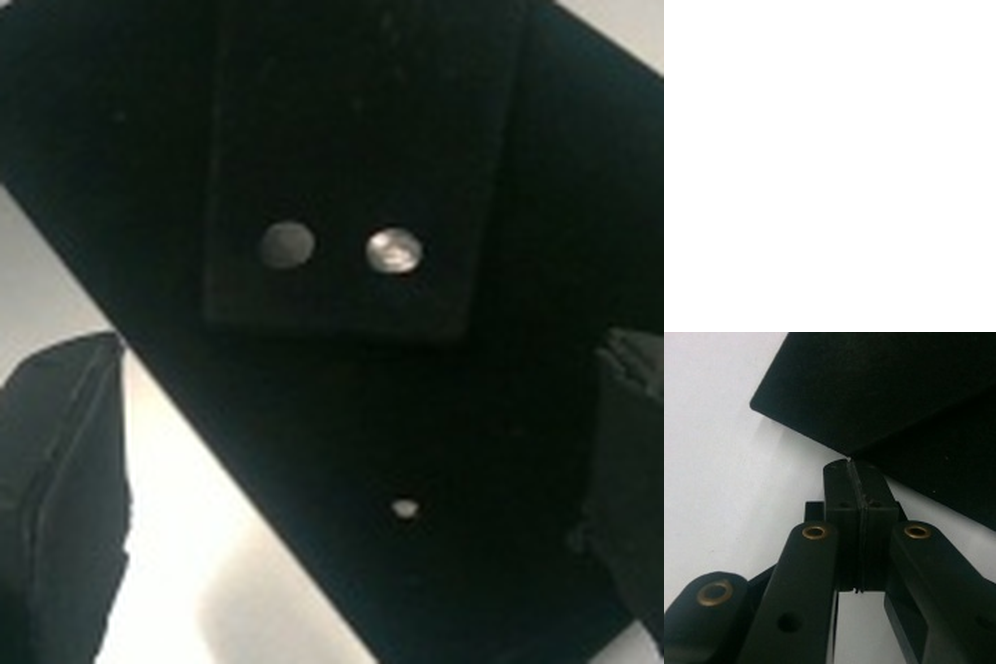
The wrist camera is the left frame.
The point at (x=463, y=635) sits five inches from the camera.
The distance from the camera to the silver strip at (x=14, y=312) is six inches.
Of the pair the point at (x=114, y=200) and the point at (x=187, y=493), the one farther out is the point at (x=114, y=200).
